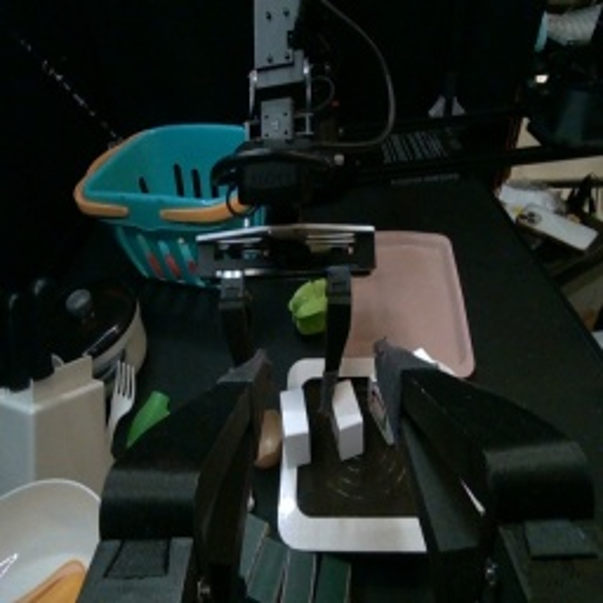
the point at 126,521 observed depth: 0.070 metres.
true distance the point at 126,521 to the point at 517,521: 0.075 metres.
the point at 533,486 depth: 0.070 metres.
